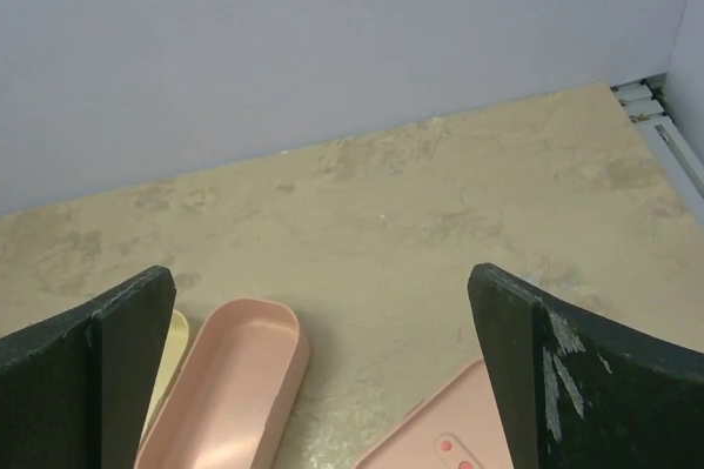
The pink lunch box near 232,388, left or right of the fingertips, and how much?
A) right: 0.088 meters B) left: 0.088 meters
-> B) left: 0.088 meters
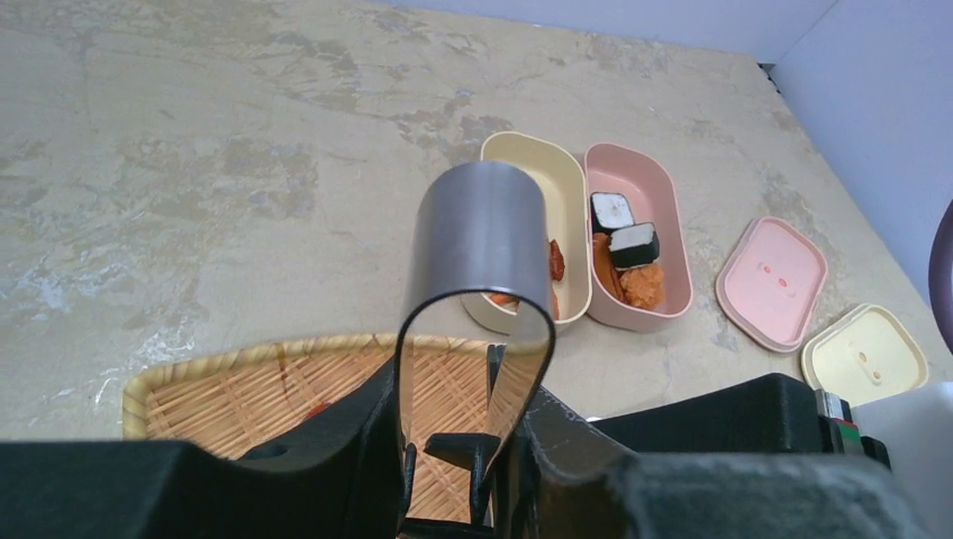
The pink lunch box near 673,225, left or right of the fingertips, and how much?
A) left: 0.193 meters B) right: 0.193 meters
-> B) right: 0.193 meters
